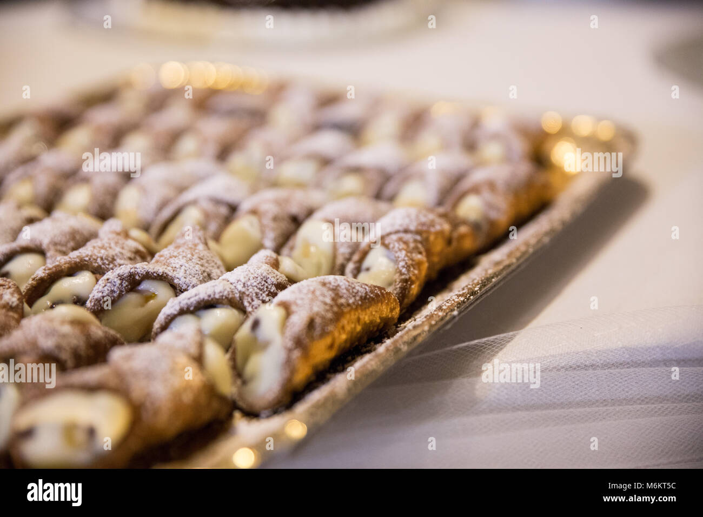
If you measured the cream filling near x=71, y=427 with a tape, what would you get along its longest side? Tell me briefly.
0.034 metres or so.
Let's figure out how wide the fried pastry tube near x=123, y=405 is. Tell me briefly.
Looks like 0.031 metres.
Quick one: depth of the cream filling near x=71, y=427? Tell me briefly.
Roughly 0.273 metres.
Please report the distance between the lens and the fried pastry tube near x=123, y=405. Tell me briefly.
Roughly 0.271 metres.
